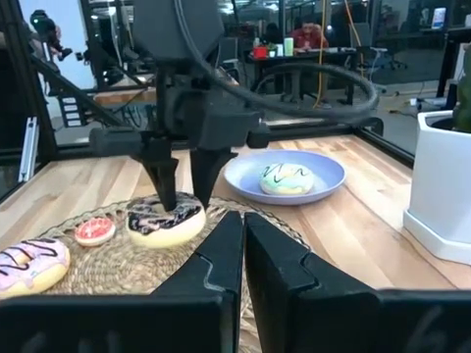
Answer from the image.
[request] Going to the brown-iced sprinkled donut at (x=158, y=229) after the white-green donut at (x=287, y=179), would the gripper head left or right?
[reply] left
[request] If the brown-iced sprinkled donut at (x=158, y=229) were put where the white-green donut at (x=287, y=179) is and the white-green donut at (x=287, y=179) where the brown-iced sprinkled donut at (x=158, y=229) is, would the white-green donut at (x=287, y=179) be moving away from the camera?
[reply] no
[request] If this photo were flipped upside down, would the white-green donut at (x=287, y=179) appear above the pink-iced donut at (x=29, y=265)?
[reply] no
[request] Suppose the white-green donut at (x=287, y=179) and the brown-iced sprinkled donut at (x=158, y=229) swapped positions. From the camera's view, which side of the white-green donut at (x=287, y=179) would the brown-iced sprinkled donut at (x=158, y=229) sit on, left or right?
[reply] right
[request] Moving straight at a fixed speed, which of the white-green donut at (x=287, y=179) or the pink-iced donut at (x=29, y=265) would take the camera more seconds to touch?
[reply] the white-green donut
